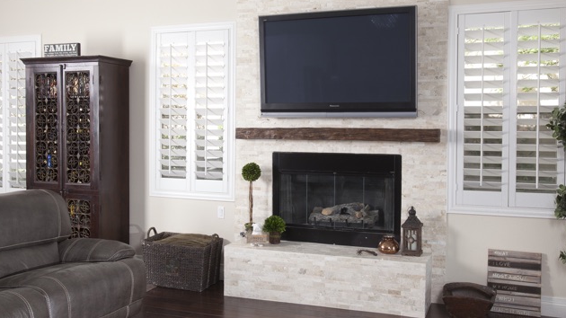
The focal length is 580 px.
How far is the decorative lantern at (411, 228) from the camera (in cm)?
468.0
